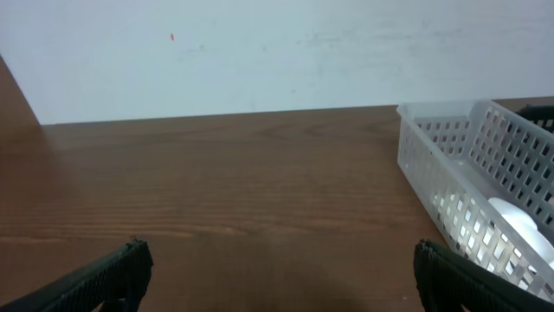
Could you estimate how far the surface at [107, 173] is from the camera? Roughly is fine.
Approx. 17 inches

Could you estimate how far the surface at [433, 146] is from the camera? Roughly is fine.
Approx. 12 inches

Is the surface at [485, 280] or the surface at [117, 101] the nearer one?
The surface at [485, 280]

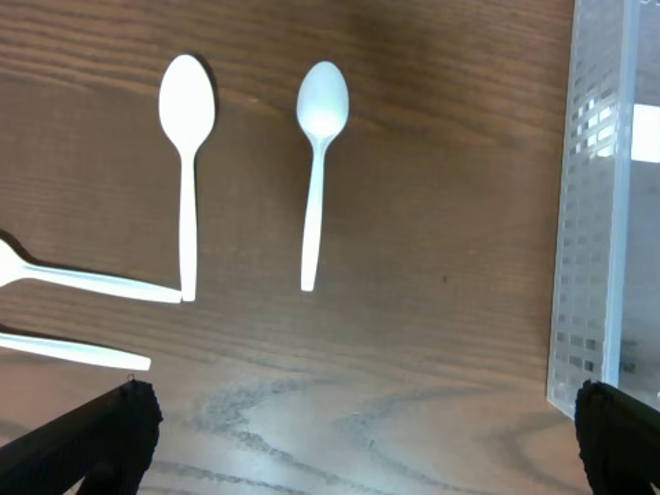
Could you estimate how far the surface at [308, 87] is from the camera? Roughly is fine.
Approx. 13 inches

Could you estimate how far the surface at [563, 432] is from the camera? Roughly is fine.
Approx. 12 inches

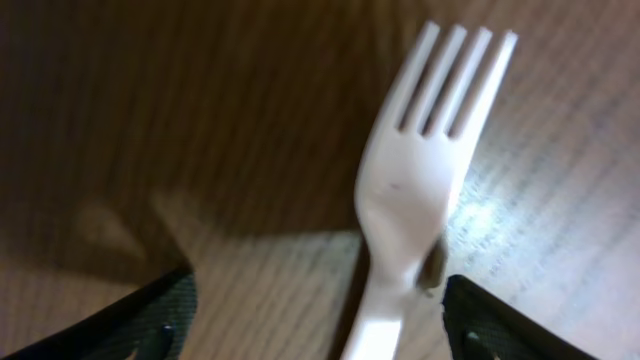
Could you estimate how far the surface at [405, 334] is from the camera? Roughly is fine.
Approx. 4 inches

Could you estimate how far the surface at [31, 185] is from the camera? Roughly is fine.
Approx. 3 inches

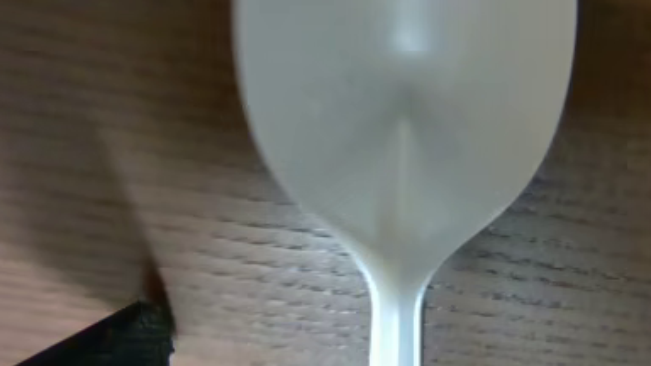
Could you estimate how far the surface at [63, 26] is from the camera? Roughly is fine.
Approx. 3 inches

Could you estimate how far the surface at [417, 349] is from the camera? Roughly is fine.
Approx. 4 inches

